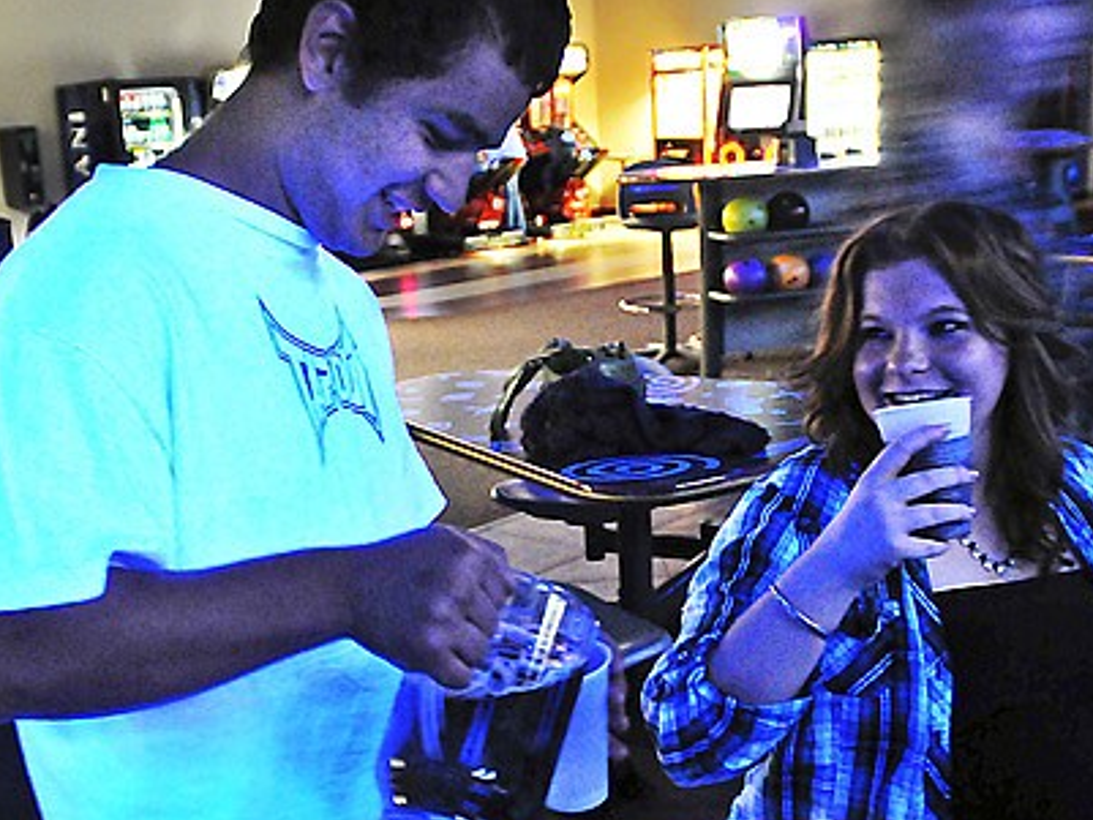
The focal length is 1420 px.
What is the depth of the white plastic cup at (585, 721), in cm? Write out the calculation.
Opposite edges: (608, 647), (564, 814)
Actual size ≈ 12.8 cm
Size in the image = √((608 - 564)² + (814 - 647)²) = 173 px
Depth = focal length × actual size / size in the image = 1420 × 12.8 / 173 = 105.1 cm
